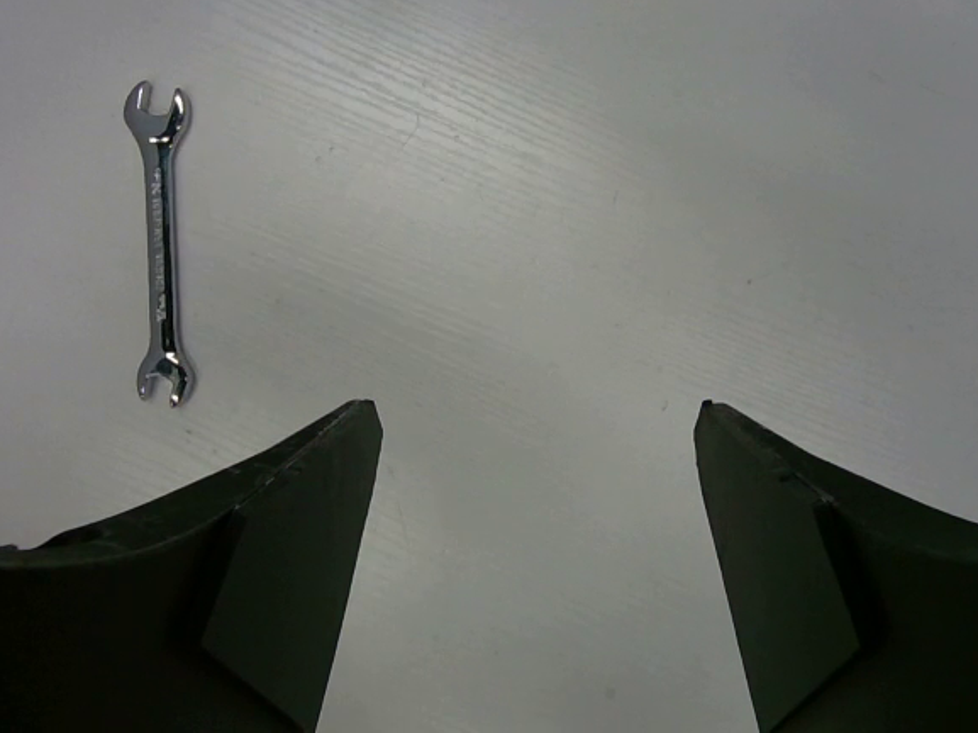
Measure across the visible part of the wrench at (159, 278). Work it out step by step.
Real span ≈ 12.1 cm
Edges: (156, 115), (161, 377)
Apparent span = √((161 - 156)² + (377 - 115)²) = 262 px
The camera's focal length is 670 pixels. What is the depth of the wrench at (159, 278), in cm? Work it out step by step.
Depth = focal length · real span / apparent span = 670 · 12.1 / 262 = 30.9 cm
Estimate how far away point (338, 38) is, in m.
0.31
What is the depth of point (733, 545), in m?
0.12
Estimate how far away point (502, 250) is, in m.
0.30
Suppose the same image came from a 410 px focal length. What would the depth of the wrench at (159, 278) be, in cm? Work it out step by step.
Depth = focal length · real span / apparent span = 410 · 12.1 / 262 = 18.9 cm
